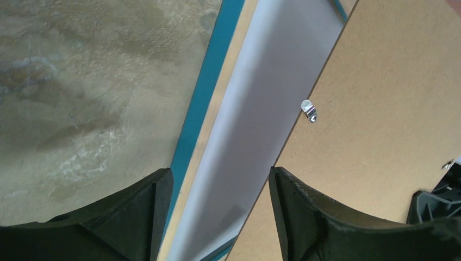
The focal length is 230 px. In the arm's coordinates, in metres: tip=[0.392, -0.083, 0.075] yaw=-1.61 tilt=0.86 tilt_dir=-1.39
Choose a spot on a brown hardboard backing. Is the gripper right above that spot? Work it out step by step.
Brown hardboard backing: pixel (370, 155)
Where the gripper would land: (160, 129)
Gap right in the picture ≈ 0.147 m
Gap up in the picture ≈ -0.048 m
Picture right, in the arm's axes = (cos(yaw), sin(yaw)) = (cos(-1.61), sin(-1.61)) = (-0.039, -0.999)
Picture up, in the arm's axes = (-sin(yaw), cos(yaw)) = (0.999, -0.039)
Move = gap right × picture right + gap up × picture up = 0.147 × (-0.039, -0.999) + (-0.048) × (0.999, -0.039) = (-0.054, -0.145) m
New position = tip + move = (0.392, -0.083) + (-0.054, -0.145) = (0.338, -0.228) m
Distance to move = √((-0.054)² + (-0.145)²) = 0.155 m
Lined up (within 0.02 m)? 0.155 ≥ 0.02, so no
